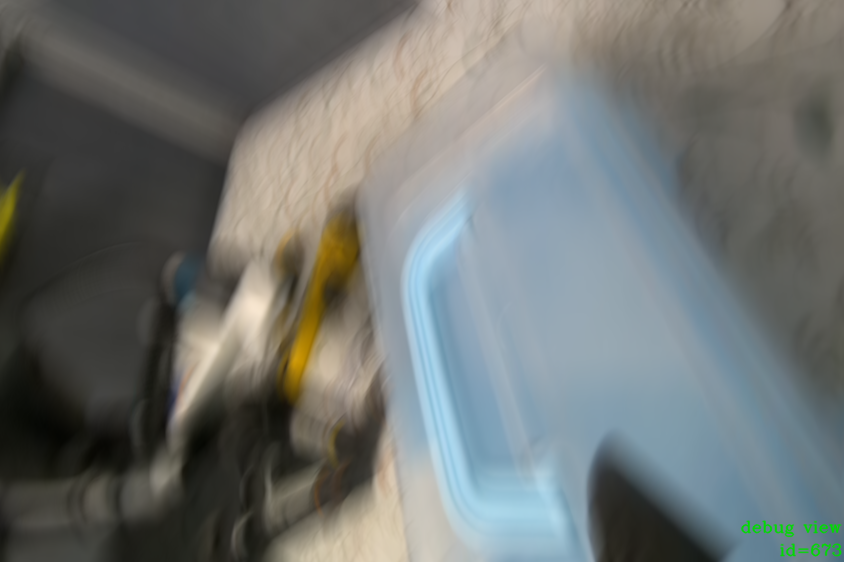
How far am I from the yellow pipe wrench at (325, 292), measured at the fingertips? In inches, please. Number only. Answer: 14.5
